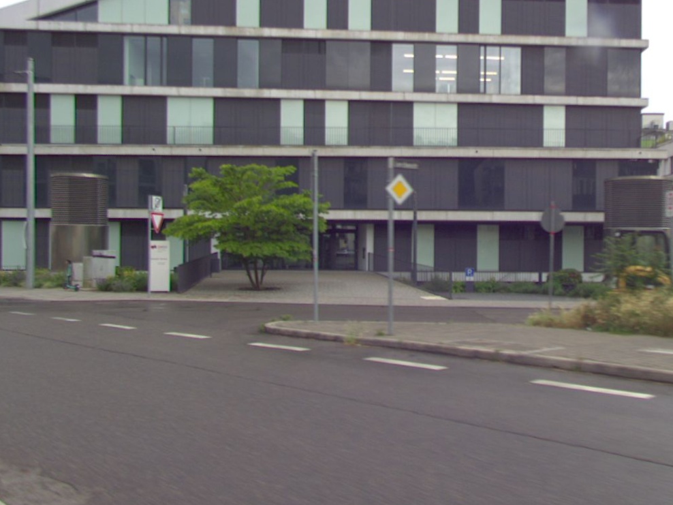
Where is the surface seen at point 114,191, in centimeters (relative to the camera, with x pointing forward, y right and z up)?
(4247, -1289, 355)

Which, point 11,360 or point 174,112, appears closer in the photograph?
point 11,360

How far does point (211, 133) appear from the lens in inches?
1679

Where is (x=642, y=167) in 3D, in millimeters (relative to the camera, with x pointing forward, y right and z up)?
(37664, 17921, 4812)

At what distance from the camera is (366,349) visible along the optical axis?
39.3 ft

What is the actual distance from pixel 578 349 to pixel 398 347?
305cm

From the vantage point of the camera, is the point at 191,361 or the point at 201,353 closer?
the point at 191,361

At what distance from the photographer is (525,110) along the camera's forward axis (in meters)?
41.1

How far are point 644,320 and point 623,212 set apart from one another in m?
20.0

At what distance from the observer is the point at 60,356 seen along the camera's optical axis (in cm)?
1272

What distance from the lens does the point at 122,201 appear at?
4238 cm

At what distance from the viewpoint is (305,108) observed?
138ft

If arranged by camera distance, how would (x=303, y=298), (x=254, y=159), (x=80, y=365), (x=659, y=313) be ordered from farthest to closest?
(x=254, y=159) → (x=303, y=298) → (x=659, y=313) → (x=80, y=365)

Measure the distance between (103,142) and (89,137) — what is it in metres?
0.88

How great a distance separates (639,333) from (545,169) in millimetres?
27026

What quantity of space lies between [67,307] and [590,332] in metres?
19.6

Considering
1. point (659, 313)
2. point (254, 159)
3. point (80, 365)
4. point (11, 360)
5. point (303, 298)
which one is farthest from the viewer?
point (254, 159)

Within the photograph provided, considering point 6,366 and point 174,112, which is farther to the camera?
point 174,112

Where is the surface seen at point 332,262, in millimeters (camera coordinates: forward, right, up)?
(54951, -121, -787)

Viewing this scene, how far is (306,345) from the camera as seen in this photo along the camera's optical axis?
1331cm

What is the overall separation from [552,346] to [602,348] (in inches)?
34.1

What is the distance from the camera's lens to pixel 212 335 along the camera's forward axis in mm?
16389

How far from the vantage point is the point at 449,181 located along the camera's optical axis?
39380 mm
